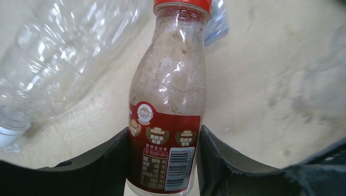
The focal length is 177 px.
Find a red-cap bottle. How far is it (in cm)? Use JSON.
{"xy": [167, 81], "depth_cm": 10.6}
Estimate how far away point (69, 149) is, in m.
0.20
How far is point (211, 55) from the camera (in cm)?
23.5
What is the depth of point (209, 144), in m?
0.10
